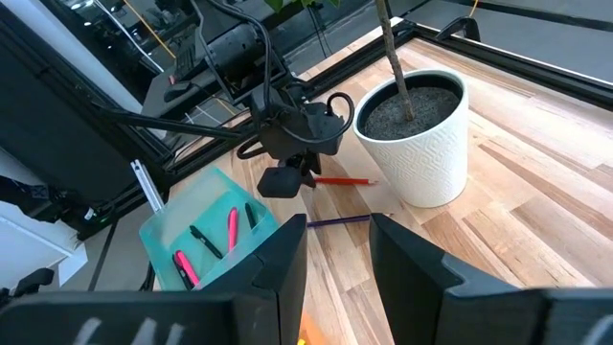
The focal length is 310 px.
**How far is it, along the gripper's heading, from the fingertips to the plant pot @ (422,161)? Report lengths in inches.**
8.8 in

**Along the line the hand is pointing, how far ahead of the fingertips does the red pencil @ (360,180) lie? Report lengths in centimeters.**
37.0 cm

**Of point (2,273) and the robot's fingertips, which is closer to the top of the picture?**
The robot's fingertips

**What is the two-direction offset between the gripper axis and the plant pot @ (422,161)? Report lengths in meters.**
Right: 0.109 m, then down: 0.051 m

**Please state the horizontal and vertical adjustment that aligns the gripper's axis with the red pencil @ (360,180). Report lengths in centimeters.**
Right: 6.7 cm, then down: 13.2 cm

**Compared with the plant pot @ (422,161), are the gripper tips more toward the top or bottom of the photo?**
Bottom

